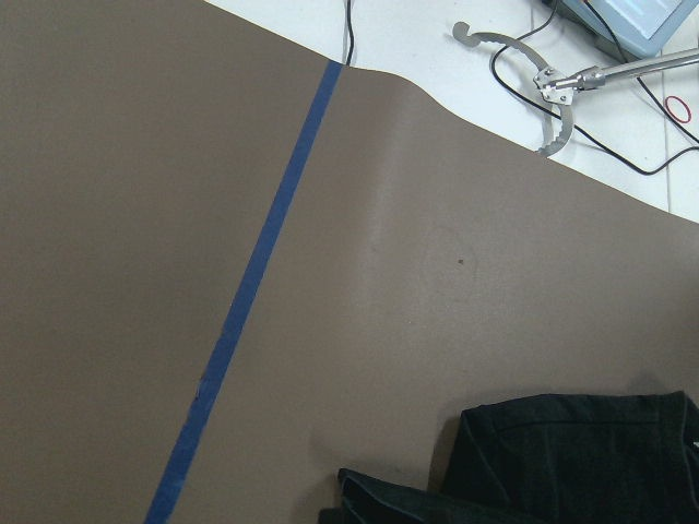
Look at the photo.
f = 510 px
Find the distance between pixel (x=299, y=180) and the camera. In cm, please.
31.5
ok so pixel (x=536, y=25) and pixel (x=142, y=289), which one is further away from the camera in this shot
pixel (x=536, y=25)
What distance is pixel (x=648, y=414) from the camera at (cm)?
32.7
